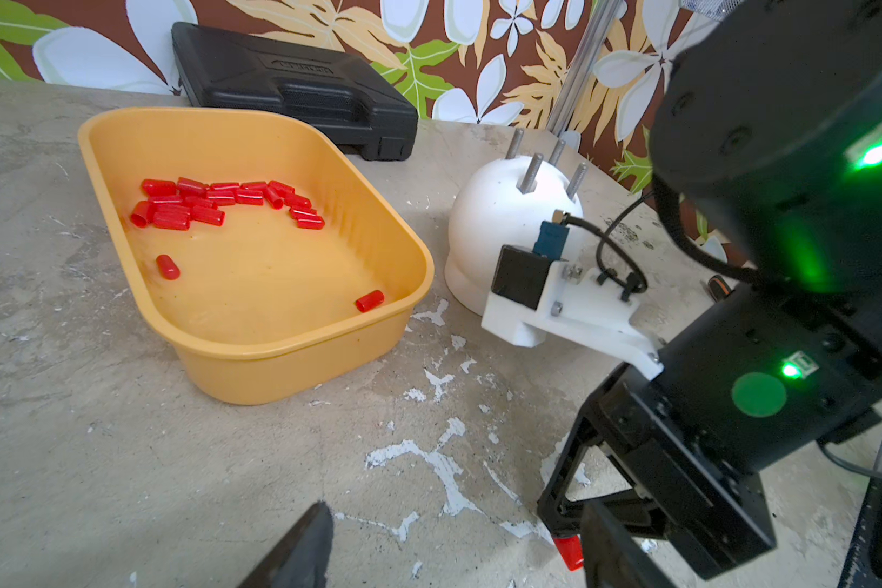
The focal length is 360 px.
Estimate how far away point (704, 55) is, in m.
0.11
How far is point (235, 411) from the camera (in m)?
0.21
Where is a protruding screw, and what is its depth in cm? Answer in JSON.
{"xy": [526, 185], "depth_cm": 26.9}
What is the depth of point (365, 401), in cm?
24.2
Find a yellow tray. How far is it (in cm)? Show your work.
Position in the image: (260, 320)
Endpoints: (128, 281), (370, 184)
Apparent span = sqrt((370 - 128)^2 + (281 - 184)^2) = 261 px
Physical span: about 17.0 cm
Depth = focal length * physical span / apparent span = 360 * 17.0 / 261 = 23.4 cm
